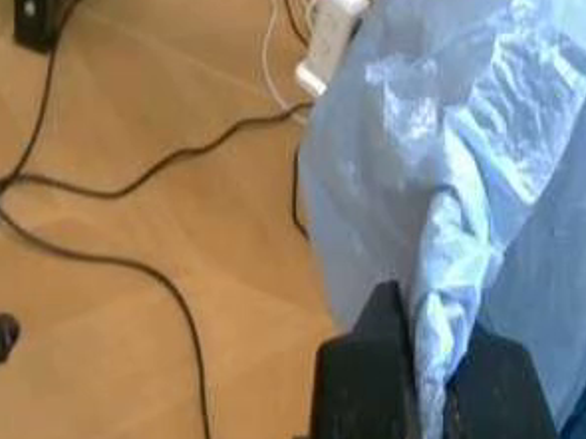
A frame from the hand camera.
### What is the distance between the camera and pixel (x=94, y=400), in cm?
78.6 cm.

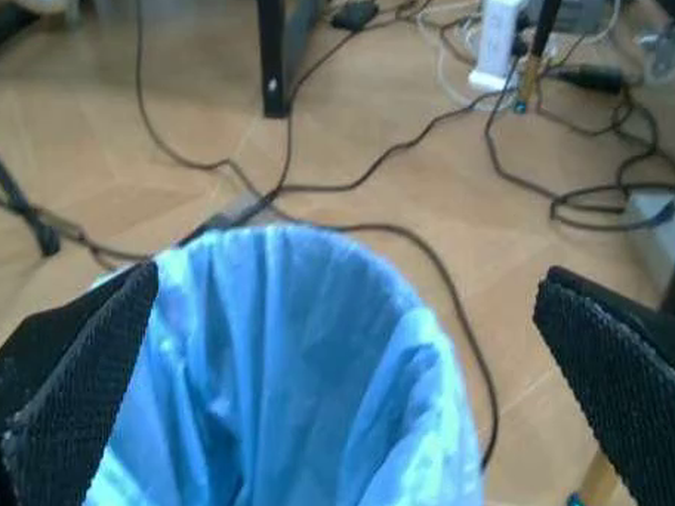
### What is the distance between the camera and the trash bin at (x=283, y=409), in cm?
40.3 cm.

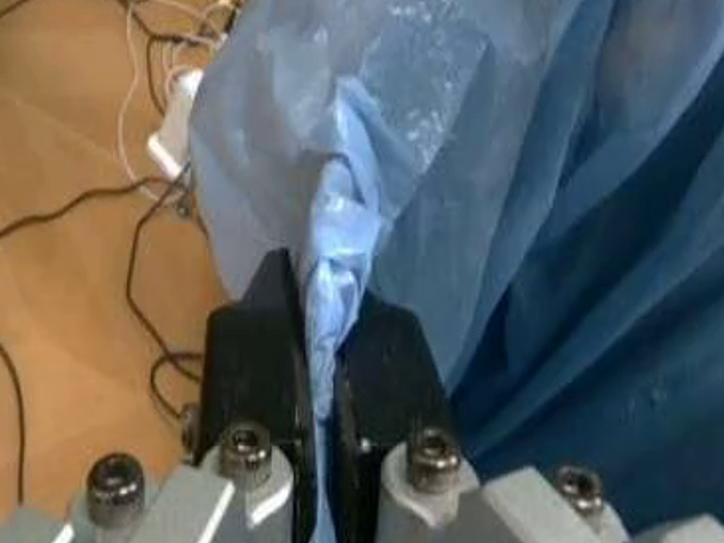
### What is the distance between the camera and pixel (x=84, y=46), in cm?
136.1 cm.

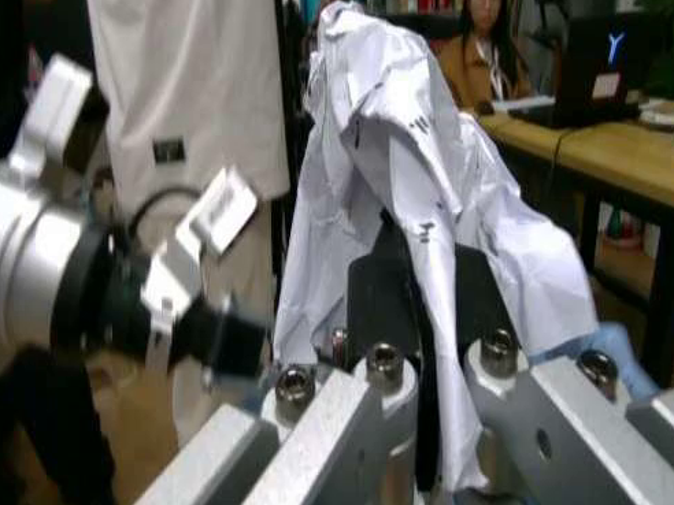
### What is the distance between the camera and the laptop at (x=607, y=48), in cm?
128.4 cm.

